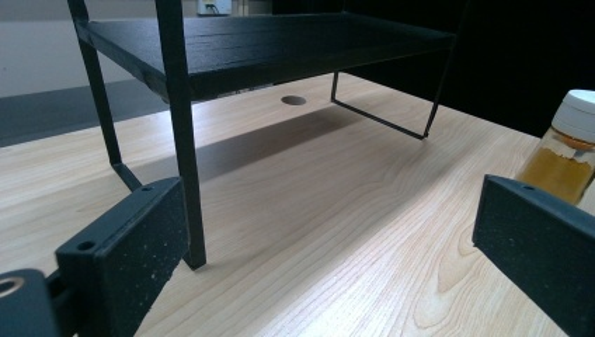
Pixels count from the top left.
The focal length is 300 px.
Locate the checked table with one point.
Not visible.
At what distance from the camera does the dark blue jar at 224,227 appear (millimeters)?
Dark blue jar not found.
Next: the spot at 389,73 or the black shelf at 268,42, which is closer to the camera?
The black shelf at 268,42.
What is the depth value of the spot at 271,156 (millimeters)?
Approx. 501 millimeters.
